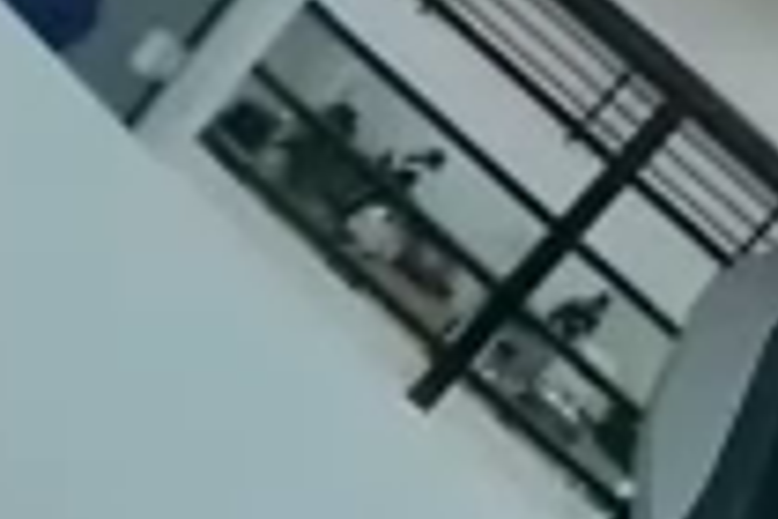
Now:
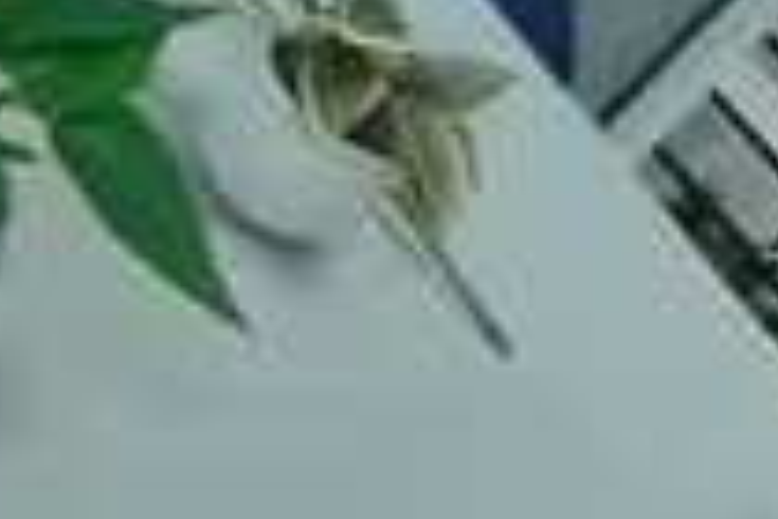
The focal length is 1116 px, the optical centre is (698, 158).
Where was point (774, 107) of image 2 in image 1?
[388, 14]
